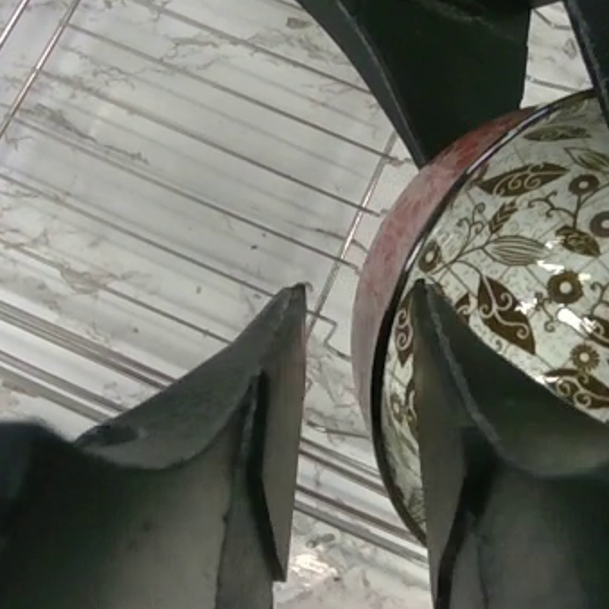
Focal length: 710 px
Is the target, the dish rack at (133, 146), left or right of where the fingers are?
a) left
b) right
a
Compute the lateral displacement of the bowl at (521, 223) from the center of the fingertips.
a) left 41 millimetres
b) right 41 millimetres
b
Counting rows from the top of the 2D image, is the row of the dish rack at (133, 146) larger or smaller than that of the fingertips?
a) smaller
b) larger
a
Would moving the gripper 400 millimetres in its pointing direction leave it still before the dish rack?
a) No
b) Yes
a
